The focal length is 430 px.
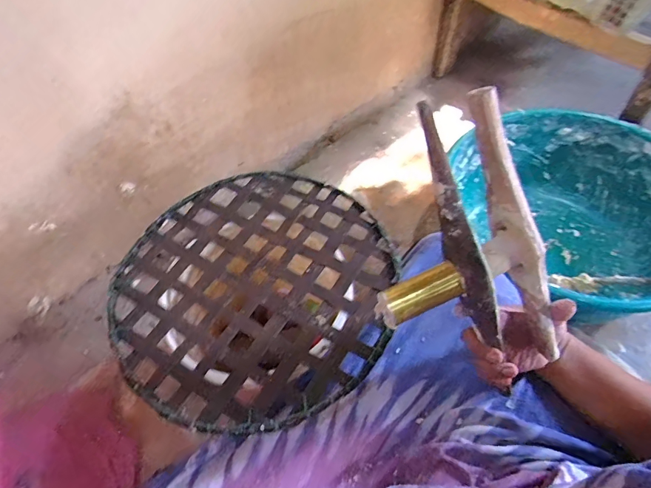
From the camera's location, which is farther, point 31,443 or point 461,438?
point 31,443

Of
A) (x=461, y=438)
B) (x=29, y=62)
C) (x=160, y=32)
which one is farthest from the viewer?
(x=160, y=32)

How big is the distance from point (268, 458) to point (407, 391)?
178mm

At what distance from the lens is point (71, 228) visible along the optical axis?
0.690 m

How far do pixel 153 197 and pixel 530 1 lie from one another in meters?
0.850

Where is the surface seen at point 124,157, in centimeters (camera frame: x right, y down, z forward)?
(-32.1, -13.9, 68.9)

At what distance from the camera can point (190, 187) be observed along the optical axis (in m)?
0.791

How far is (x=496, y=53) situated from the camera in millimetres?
1211

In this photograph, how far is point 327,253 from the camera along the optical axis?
558 millimetres

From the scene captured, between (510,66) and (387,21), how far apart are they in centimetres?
48.1

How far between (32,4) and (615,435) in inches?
32.03

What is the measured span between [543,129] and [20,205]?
36.42 inches

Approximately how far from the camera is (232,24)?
2.276ft

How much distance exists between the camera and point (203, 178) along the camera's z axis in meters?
0.805

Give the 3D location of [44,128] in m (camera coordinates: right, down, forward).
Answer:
(-0.381, -0.157, 0.585)

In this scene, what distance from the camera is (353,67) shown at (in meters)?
0.938

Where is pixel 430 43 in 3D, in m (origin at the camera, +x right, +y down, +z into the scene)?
(0.272, -0.517, 1.111)

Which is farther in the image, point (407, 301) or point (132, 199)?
point (132, 199)

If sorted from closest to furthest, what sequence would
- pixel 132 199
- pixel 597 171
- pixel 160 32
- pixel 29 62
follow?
pixel 29 62 → pixel 160 32 → pixel 132 199 → pixel 597 171

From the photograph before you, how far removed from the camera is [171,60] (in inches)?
25.98

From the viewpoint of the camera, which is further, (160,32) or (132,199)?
(132,199)

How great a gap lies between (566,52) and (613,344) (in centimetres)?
86.1

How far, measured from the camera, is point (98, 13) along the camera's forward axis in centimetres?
55.5
